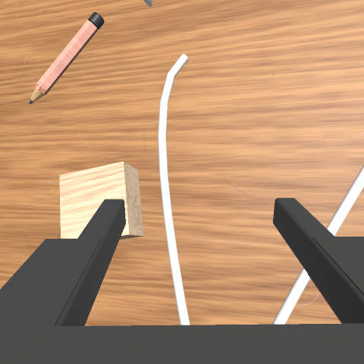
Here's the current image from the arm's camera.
the pencil lateral side vs the fingertips	left
left/right shift for the block (inches; count right as positive)	-2.6
jaw tips to the pencil forward along the gripper's axis (inches)	4.2
